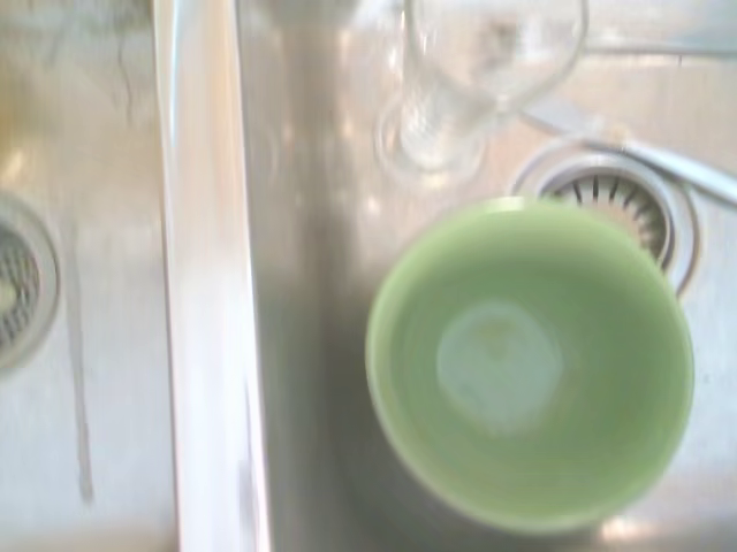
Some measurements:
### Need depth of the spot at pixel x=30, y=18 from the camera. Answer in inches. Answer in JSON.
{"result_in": 17.3}

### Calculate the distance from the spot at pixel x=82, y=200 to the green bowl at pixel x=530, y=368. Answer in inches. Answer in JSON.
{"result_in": 11.5}

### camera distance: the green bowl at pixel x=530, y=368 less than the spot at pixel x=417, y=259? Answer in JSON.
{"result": false}

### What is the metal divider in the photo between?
The metal divider is between the two basins of the sink.

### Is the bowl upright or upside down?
The bowl is upright, with its open side facing the camera.

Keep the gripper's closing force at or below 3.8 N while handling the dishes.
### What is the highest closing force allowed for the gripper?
The highest closing force allowed is 3.8 N.

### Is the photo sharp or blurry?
Blurry

